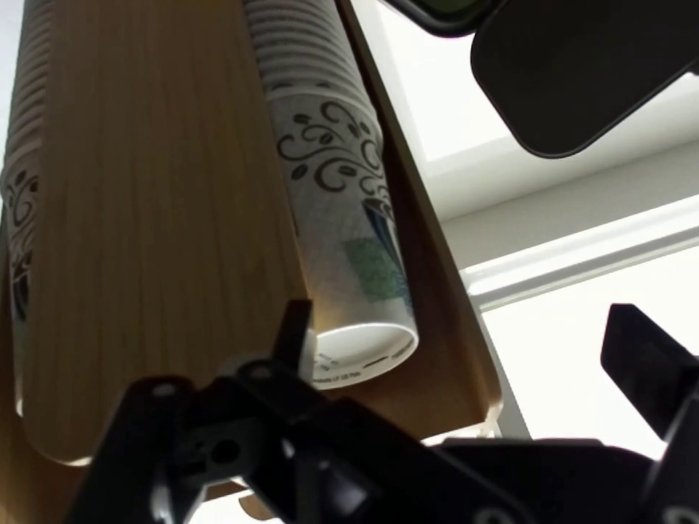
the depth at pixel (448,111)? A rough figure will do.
75 centimetres
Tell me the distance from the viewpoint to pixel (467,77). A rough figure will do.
70 centimetres
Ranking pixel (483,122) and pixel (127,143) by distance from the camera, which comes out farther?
pixel (483,122)
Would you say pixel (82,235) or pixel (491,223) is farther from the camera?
pixel (491,223)
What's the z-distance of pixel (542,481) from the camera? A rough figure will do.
9 centimetres
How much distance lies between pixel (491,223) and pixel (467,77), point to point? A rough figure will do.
34 centimetres
